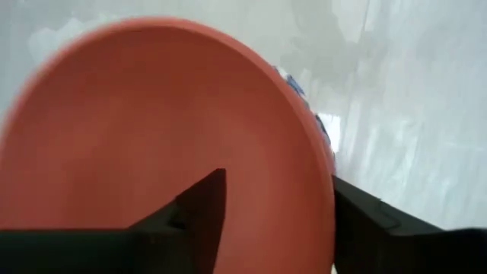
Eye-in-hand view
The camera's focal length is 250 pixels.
Prompt: For this frame, decide whether the end effector is aligned with the red bowl seen at x=152, y=114 to within 3.3 centimeters. (Y/N)
Response: N

Prompt: Depth of the red bowl seen at x=152, y=114 from the viewer? Answer in centimetres. Roughly is fine. Tell me briefly.
Response: The camera is 12 centimeters from the red bowl seen at x=152, y=114.

